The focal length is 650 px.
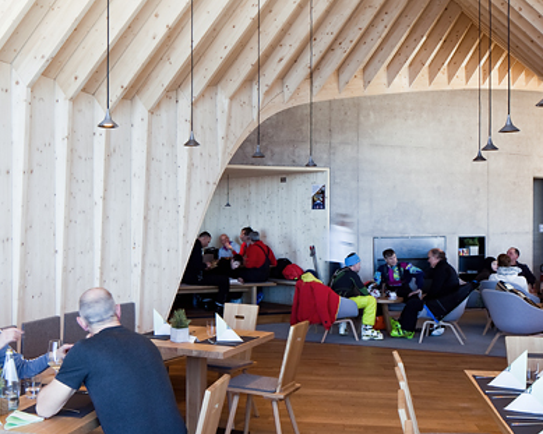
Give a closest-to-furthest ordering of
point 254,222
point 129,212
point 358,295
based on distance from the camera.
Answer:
1. point 129,212
2. point 358,295
3. point 254,222

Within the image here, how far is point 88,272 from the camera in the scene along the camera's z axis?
6432 mm

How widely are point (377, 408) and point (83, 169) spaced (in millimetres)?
3594

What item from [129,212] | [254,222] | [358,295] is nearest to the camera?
[129,212]

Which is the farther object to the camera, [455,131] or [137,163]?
[455,131]

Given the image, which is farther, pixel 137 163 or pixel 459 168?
pixel 459 168

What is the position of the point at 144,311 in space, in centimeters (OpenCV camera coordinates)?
(-140, 105, 727)

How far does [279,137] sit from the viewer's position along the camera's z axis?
38.3 feet

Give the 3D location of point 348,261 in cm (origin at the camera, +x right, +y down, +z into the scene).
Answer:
(121, 70, 1023)

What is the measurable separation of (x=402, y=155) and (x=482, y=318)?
3.31 metres

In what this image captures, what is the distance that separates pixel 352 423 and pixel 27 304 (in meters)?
2.95

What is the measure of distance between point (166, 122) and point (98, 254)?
1.83 meters

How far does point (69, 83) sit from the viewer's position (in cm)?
585

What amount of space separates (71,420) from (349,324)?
307 inches

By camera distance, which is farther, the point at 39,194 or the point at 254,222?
the point at 254,222

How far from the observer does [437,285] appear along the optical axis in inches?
379

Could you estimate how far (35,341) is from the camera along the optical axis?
5.51 metres

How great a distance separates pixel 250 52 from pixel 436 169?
5.94 m

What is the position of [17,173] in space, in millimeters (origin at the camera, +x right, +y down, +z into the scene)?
(-2061, -354, 5308)

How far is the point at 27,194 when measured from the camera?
18.0 feet

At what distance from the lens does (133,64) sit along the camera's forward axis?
243 inches

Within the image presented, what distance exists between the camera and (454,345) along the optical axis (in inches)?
366

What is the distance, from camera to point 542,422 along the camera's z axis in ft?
10.4
